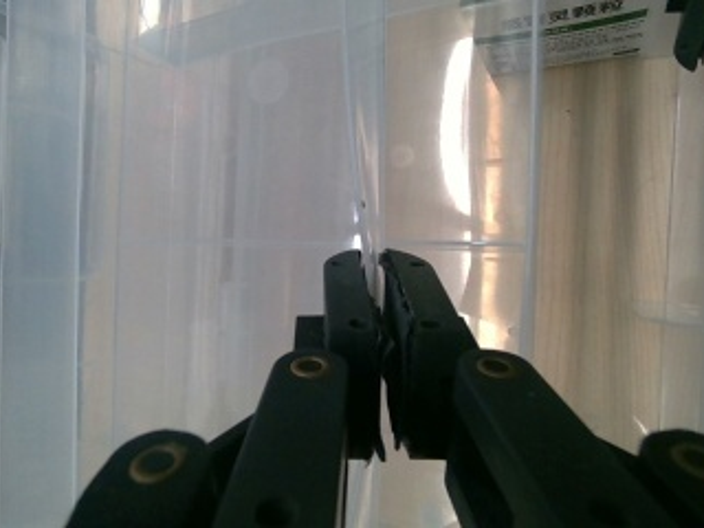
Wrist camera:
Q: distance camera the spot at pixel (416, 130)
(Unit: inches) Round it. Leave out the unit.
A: 11
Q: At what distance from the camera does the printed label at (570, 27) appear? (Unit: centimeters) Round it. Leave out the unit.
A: 21
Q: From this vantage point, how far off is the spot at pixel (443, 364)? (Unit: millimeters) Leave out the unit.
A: 80
